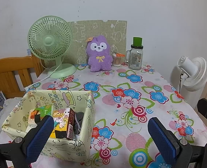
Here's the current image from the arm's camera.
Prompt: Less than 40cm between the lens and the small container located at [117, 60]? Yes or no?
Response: no

